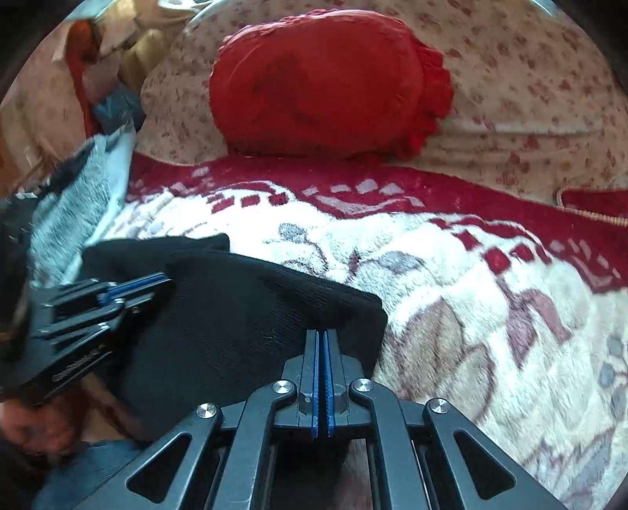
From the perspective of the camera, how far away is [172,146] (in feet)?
1.71

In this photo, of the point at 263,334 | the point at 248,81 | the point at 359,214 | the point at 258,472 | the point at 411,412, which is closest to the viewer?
the point at 258,472

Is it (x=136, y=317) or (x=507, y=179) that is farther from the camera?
(x=507, y=179)

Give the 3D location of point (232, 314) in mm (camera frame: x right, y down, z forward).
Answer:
(-48, 22, 134)

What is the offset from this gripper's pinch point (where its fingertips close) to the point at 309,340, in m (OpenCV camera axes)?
(-0.004, -0.007, -0.019)

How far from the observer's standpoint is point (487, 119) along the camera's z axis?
25.2 centimetres

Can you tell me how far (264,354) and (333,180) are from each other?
0.20 m

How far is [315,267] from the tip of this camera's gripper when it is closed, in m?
0.06

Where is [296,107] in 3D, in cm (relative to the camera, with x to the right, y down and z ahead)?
(-2.8, -24.8, 29.2)

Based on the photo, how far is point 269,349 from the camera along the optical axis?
0.402 feet

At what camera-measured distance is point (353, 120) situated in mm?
285

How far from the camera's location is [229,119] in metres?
0.34

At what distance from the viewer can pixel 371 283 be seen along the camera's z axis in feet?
0.49

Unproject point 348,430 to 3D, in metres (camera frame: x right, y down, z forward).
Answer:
(0.010, 0.047, 0.063)

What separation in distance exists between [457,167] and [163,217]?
44.8cm

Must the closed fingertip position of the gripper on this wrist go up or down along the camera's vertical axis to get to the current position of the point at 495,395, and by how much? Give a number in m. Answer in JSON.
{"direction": "down", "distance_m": 0.029}

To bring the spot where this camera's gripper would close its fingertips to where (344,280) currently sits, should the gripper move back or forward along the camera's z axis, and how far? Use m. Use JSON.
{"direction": "forward", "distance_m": 0.029}

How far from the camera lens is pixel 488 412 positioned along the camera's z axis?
8.9 cm

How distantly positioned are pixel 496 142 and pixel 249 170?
395 millimetres

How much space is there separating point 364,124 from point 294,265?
0.818 feet

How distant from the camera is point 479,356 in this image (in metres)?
0.11

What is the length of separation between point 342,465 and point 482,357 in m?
0.10

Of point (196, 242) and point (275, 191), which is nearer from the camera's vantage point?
point (196, 242)

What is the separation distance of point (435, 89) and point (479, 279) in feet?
0.94

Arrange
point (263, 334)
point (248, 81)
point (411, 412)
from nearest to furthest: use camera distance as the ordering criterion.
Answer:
point (411, 412) → point (263, 334) → point (248, 81)

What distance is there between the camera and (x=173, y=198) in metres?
0.29

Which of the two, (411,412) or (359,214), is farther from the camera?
(359,214)
